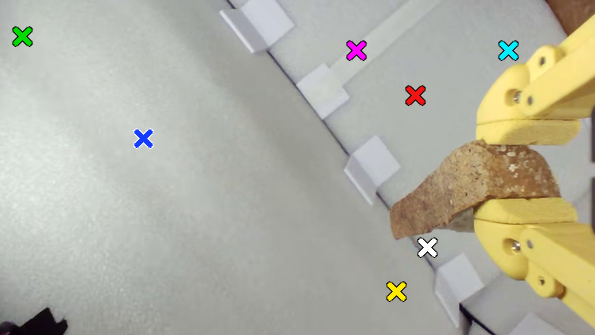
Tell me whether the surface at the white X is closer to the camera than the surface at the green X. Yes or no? no
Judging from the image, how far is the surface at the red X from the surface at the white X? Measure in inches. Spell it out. eleven inches
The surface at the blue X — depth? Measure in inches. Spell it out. sixteen inches
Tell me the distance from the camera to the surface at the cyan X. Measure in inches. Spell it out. twenty-five inches
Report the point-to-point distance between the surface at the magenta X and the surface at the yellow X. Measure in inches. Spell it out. fifteen inches
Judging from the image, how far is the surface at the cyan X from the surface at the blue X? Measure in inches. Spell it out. twenty-four inches
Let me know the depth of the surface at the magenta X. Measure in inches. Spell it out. twenty-three inches
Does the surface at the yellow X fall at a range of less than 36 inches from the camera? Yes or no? yes
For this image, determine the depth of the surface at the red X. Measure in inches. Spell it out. twenty-four inches
